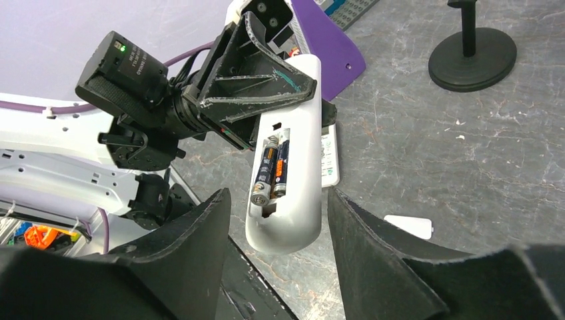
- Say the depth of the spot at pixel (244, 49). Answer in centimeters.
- Looks like 22.8 cm.
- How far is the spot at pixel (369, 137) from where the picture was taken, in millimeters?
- Approximately 484 mm.
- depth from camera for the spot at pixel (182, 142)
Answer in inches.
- It's roughly 29.3 in from the lens.
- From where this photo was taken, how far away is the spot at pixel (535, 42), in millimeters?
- The spot at pixel (535, 42) sits about 416 mm away.
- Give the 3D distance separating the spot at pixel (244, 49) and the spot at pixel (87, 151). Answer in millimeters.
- I'd say 222 mm.
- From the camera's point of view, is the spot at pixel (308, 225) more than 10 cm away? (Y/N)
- Y.
